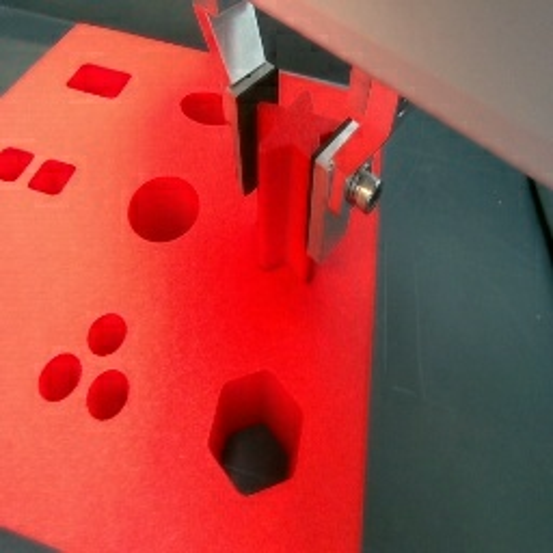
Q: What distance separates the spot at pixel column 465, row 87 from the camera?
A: 0.063 m
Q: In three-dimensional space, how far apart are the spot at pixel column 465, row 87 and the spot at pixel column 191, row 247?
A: 0.125 m
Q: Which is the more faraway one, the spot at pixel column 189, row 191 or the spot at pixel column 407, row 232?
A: the spot at pixel column 407, row 232
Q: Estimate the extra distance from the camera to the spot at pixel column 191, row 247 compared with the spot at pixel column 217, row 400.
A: 0.032 m
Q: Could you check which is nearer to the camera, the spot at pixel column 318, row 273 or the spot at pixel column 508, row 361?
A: the spot at pixel column 318, row 273
